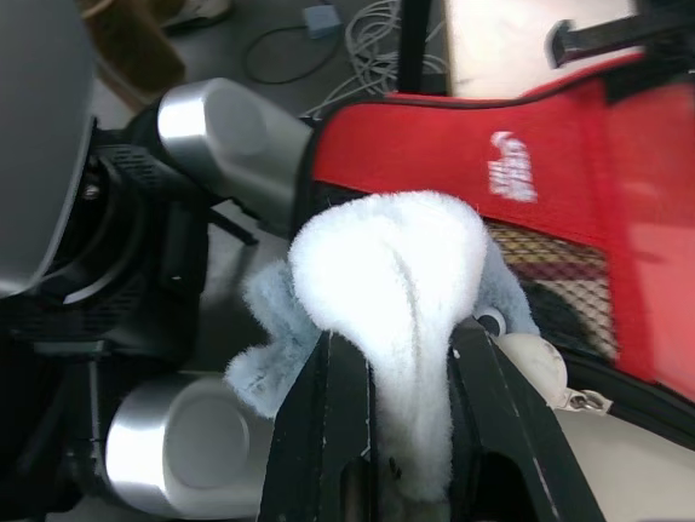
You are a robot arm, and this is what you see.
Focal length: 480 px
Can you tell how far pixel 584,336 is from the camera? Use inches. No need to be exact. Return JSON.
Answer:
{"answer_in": 6}
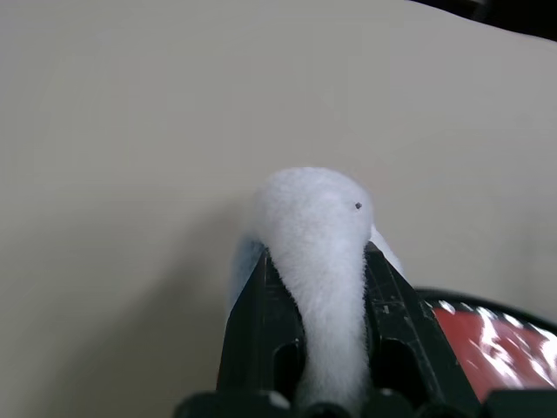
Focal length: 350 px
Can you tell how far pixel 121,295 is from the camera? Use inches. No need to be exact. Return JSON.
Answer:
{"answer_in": 5}
